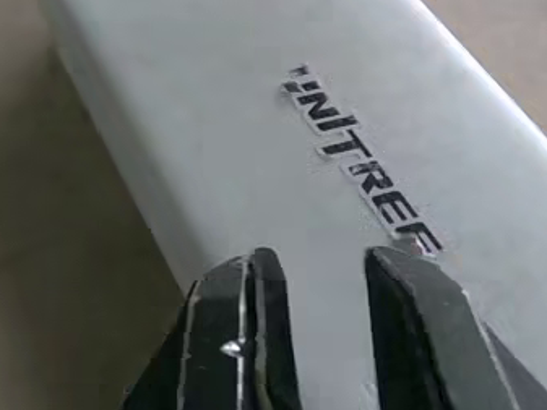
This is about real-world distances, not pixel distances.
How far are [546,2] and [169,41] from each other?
126mm

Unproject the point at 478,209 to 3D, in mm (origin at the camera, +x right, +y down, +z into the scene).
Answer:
(42, 1, 133)

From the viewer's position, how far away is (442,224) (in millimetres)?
131

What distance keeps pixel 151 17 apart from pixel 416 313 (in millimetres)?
110

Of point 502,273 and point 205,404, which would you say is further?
point 502,273

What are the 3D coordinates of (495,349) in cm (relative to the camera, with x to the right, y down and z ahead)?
(2.4, 1.5, 6.9)

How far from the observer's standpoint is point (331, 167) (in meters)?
0.136

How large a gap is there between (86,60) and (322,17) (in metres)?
0.058

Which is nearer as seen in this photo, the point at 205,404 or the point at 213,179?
the point at 205,404

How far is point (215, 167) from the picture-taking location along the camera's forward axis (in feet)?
0.443

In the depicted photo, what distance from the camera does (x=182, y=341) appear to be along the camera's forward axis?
0.228 ft

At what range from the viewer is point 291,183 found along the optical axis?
13.4 centimetres

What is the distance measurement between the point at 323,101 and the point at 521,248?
0.052 metres

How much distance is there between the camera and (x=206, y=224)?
130 millimetres

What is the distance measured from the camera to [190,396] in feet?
0.206

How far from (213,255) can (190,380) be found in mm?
62

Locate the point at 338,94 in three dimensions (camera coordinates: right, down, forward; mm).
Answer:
(15, -25, 145)

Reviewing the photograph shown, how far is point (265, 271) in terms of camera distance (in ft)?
0.275

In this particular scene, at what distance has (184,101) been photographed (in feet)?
0.469

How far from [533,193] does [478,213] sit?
0.044 feet
